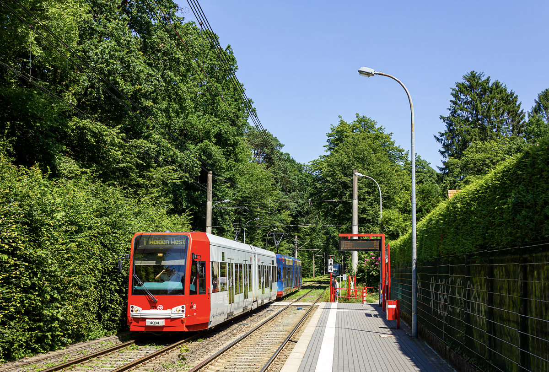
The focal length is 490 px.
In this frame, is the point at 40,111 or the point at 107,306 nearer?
the point at 107,306

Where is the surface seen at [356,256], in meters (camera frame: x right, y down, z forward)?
(6.04, 5.21, 35.81)

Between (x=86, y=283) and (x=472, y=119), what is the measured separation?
54.1 m

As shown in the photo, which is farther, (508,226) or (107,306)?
(107,306)

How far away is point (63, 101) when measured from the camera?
19.7 m

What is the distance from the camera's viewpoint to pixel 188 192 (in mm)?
37281

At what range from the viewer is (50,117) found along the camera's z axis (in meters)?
19.3

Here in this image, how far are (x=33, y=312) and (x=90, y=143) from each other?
46.1 feet

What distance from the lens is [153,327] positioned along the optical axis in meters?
13.6

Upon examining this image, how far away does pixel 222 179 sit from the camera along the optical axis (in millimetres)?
39375

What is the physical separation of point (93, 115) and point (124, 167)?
3149 millimetres

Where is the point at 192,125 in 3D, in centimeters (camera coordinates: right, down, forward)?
(-593, -438, 3538)

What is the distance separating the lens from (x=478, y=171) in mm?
50531

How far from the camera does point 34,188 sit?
443 inches

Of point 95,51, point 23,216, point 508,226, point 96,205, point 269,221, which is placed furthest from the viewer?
point 269,221

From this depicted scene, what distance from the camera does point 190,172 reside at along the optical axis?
3206 cm

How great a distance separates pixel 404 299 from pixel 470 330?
35.6ft

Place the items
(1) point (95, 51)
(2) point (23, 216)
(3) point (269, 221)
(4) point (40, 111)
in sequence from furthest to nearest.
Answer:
(3) point (269, 221) > (1) point (95, 51) > (4) point (40, 111) > (2) point (23, 216)

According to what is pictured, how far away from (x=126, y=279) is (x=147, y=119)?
1349 centimetres

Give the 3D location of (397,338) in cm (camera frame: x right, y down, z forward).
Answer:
(375, 466, 1487)

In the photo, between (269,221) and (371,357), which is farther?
(269,221)

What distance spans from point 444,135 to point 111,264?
50345 mm

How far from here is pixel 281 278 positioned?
32219 mm
